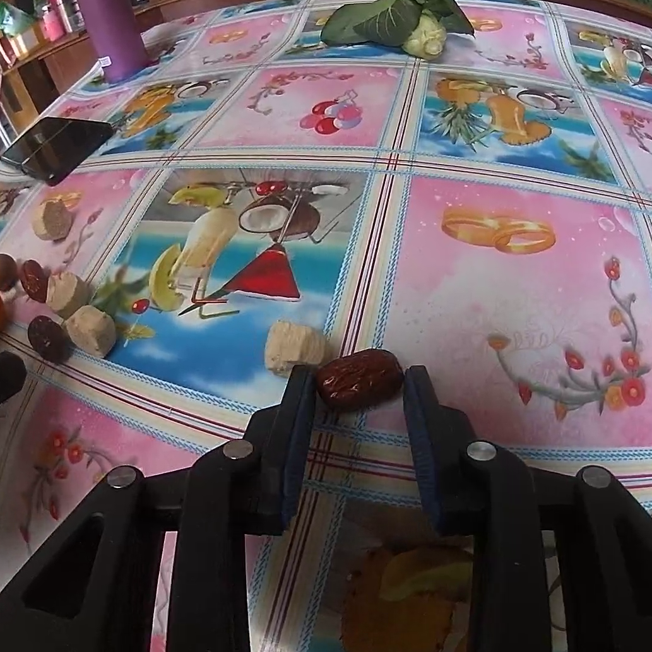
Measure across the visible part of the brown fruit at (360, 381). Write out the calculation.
Real size ~ 1.8 cm
Opposite edges: (352, 354), (368, 407)
Size in pixels = sqrt((368 - 352)**2 + (407 - 354)**2) = 55 px
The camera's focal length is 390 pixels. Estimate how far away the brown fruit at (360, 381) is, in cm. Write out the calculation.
Depth = focal length * real size / size in pixels = 390 * 1.8 / 55 = 12.8 cm
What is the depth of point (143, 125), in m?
0.272
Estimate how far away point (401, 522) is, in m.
0.101
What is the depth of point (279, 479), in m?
0.072
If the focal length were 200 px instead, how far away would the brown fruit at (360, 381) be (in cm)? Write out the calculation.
Depth = focal length * real size / size in pixels = 200 * 1.8 / 55 = 6.5 cm
